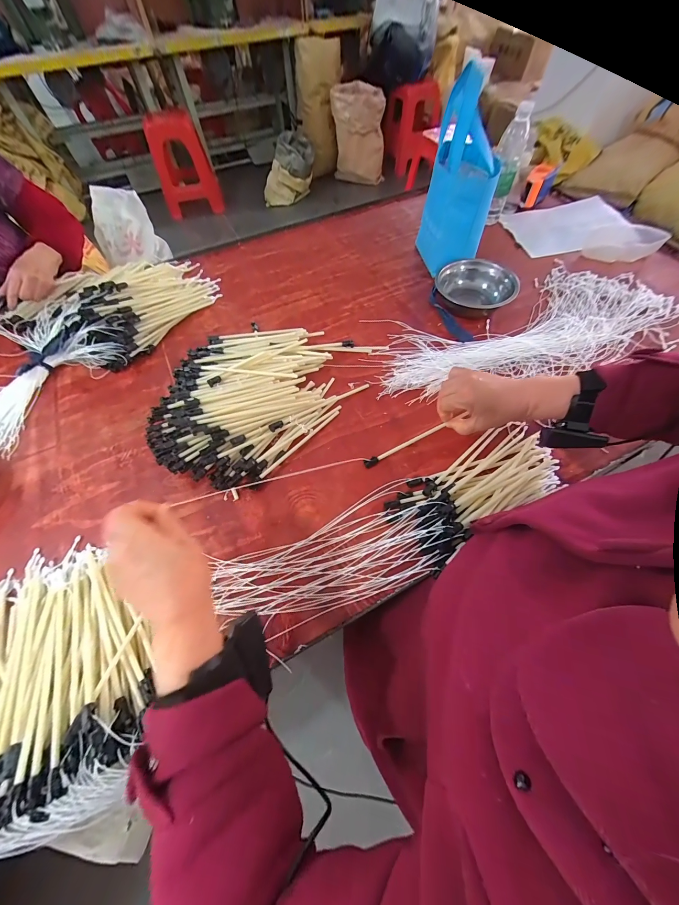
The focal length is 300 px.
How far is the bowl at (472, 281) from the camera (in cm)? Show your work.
Opposite edges: (435, 277), (519, 290)
Real size ~ 18.1 cm
Size in the image = sqrt((519 - 435)**2 + (290 - 277)**2) = 85 px
Depth = focal length * real size / size in the image = 300 * 18.1 / 85 = 63.9 cm
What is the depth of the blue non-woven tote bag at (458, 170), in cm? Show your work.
Opposite edges: (478, 63), (433, 277)
Real size ~ 45.7 cm
Size in the image = sqrt((478 - 433)**2 + (277 - 63)**2) = 219 px
Depth = focal length * real size / size in the image = 300 * 45.7 / 219 = 62.6 cm
